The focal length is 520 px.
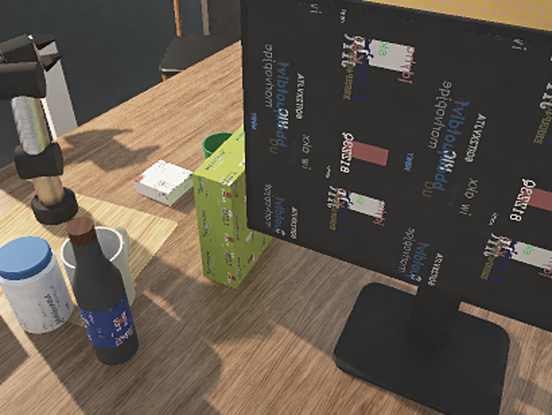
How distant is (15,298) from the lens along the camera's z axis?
2.266ft

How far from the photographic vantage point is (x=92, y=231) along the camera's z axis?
1.908ft

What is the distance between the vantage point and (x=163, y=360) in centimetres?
71.7

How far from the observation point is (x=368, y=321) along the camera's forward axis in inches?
29.89

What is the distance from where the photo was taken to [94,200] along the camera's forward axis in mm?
976

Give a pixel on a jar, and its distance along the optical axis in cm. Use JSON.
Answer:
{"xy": [32, 283], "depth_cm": 67.9}

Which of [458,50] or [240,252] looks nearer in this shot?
[458,50]

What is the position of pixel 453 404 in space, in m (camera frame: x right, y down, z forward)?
(0.225, 0.250, 0.662)

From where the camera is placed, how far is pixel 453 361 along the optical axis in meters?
0.710

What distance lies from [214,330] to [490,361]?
386 millimetres

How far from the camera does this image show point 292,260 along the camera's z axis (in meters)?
0.863

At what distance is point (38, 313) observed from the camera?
2.342 ft

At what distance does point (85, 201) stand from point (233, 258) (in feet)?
1.210

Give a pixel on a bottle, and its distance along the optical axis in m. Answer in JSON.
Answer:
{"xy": [101, 297], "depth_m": 0.622}

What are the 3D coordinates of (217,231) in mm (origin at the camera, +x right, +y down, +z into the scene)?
(-85, 34, 750)

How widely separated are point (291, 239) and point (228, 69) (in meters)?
0.822

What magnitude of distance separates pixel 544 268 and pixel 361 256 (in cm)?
21.2

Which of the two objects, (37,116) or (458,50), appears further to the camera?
(37,116)
